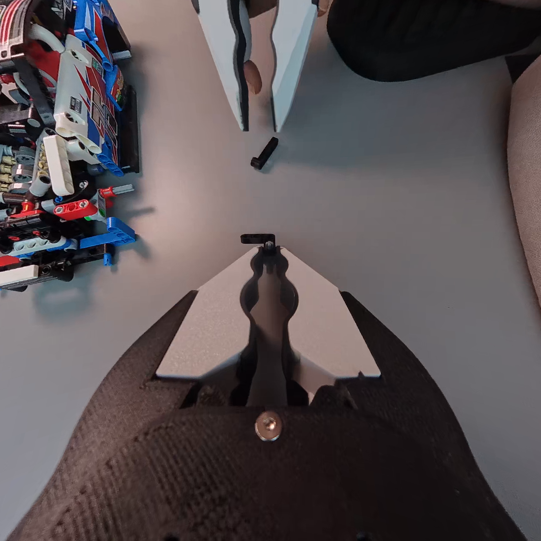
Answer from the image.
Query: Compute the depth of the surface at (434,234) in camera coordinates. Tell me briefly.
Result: 0.158 m from the camera.
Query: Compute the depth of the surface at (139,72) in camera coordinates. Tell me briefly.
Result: 0.228 m from the camera.
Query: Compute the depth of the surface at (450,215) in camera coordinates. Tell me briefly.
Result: 0.161 m from the camera.
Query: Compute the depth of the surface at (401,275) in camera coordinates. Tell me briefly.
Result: 0.151 m from the camera.
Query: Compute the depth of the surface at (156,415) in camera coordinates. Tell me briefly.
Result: 0.055 m from the camera.
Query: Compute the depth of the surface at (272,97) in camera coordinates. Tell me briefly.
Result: 0.154 m from the camera.
